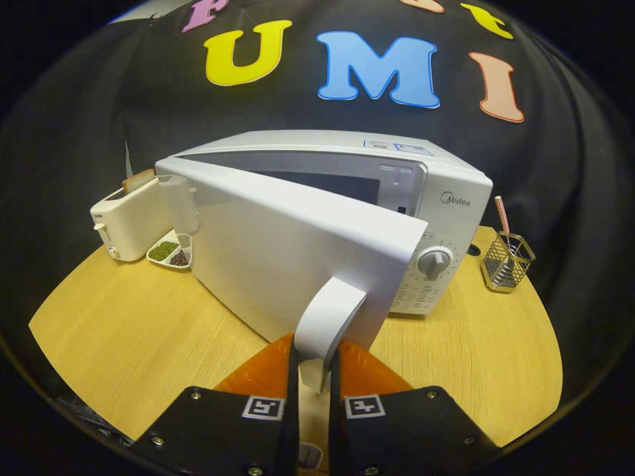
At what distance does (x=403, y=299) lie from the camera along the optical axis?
304mm

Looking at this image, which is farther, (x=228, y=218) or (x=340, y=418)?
(x=228, y=218)

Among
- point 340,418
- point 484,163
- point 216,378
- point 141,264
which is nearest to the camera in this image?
point 340,418

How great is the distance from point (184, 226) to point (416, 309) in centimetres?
35.3

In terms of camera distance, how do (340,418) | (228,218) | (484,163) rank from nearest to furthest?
(340,418) < (228,218) < (484,163)

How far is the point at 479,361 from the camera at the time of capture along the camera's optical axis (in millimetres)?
230

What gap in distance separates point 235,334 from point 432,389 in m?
0.296

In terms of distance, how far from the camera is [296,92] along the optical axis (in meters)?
0.557

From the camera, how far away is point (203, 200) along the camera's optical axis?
0.188m

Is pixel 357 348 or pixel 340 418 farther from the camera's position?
pixel 357 348

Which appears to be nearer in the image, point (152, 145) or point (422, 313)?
point (422, 313)

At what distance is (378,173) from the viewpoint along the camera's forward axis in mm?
223

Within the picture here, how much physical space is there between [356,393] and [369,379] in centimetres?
1.3

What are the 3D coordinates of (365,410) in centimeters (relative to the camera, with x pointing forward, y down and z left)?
(5.8, 6.9, -1.7)

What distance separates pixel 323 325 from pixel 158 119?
3.258 ft

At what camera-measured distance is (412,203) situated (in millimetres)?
222

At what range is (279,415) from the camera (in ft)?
0.181

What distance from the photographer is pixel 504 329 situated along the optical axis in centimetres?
27.1

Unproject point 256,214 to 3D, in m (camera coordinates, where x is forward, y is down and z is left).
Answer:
(0.143, -0.017, 0.038)

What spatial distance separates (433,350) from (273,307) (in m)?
0.240

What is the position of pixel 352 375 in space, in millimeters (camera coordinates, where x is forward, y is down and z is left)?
(89, 72, -16)

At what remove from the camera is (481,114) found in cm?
44.6

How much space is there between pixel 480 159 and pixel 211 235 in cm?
70.8
